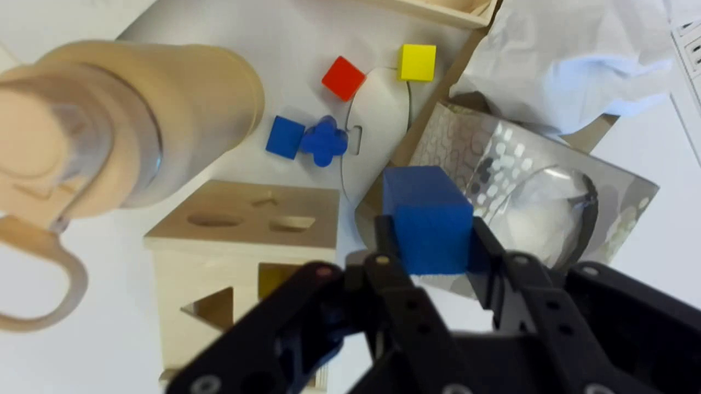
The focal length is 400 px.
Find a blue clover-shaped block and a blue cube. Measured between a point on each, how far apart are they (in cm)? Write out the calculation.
Blue clover-shaped block: at (324, 140), depth ≈ 36.9 cm
Blue cube: at (286, 138), depth ≈ 38.9 cm
Difference across the image ≈ 3.9 cm
Depth difference = 38.9 − 36.9 = 2.0 cm
Distance = √(difference across the image² + depth difference²) = √(3.9² + 2.0²) = 4.4 cm
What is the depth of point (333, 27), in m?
0.367
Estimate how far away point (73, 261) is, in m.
0.194
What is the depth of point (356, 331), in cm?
12.3
